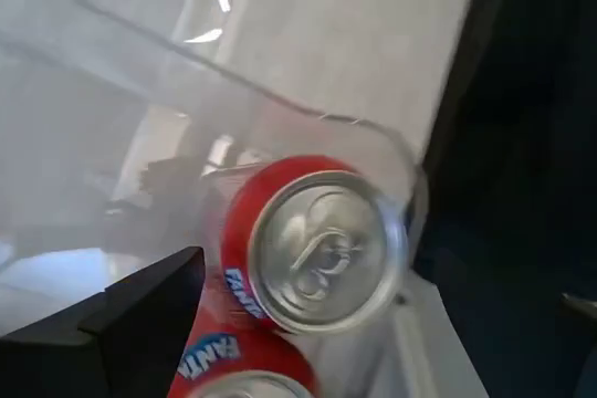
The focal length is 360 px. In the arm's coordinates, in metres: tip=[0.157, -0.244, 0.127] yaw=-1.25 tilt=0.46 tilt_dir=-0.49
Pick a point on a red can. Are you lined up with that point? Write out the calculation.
Red can: at (312, 249)
Going straight down, the gripper lands at: (308, 256)
Error right in the picture: about 0.001 m
Error up in the picture: about 0.003 m
Picture right, in the arm's axes = (cos(yaw), sin(yaw)) = (cos(-1.25), sin(-1.25)) = (0.315, -0.949)
Picture up, in the arm's axes = (-sin(yaw), cos(yaw)) = (0.949, 0.315)
Move = error right * picture right + error up * picture up = 0.001 * (0.315, -0.949) + 0.003 * (0.949, 0.315) = (0.003, 0.000) m
Goal = tip + move = (0.157, -0.244) + (0.003, 0.000) = (0.160, -0.244) m
Distance to move = sqrt(0.003^2 + 0.000^2) = 0.003 m
Lined up (within 0.02 m)? 0.003 < 0.02, so yes
